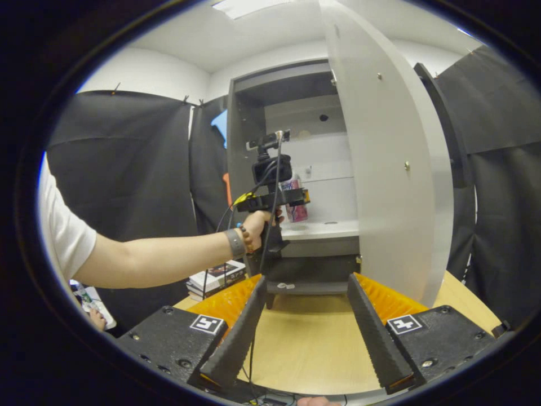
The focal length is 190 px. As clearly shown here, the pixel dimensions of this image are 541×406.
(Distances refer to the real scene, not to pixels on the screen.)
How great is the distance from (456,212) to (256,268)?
3.762 ft

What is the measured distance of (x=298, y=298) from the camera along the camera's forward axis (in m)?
0.599

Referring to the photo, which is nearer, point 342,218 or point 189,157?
point 342,218

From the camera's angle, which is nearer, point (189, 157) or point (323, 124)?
point (323, 124)

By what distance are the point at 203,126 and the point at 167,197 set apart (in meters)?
0.645

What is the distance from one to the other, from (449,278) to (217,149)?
60.41 inches

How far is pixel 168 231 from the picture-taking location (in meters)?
1.012

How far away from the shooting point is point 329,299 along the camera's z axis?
554mm

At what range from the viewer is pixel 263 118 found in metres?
0.764

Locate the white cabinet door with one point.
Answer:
(394, 169)

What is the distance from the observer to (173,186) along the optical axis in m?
1.085

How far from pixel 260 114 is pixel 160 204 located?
32.94 inches

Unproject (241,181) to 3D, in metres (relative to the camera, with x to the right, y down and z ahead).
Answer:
(-0.094, -0.077, 0.568)

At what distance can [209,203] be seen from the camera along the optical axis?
46.62 inches

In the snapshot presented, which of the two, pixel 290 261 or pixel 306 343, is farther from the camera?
pixel 290 261

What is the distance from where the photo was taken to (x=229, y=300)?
110 millimetres

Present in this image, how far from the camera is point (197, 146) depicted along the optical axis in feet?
3.936

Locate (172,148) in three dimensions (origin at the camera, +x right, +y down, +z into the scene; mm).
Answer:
(-710, -426, 1094)

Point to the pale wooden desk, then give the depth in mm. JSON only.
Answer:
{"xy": [305, 343], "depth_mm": 342}
